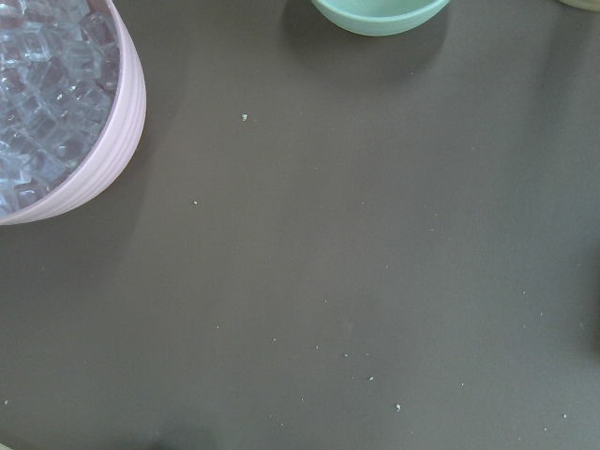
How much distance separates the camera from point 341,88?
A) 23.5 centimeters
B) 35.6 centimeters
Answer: B)
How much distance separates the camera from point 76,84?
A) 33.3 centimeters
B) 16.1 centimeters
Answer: A)
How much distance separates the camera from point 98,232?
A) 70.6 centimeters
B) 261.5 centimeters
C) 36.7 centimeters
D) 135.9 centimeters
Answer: C)
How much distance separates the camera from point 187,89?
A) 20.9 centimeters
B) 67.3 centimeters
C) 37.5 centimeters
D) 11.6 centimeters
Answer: C)
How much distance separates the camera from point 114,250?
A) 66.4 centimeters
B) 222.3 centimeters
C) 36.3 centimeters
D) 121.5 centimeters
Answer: C)
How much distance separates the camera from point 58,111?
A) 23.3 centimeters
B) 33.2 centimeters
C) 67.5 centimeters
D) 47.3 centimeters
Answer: B)
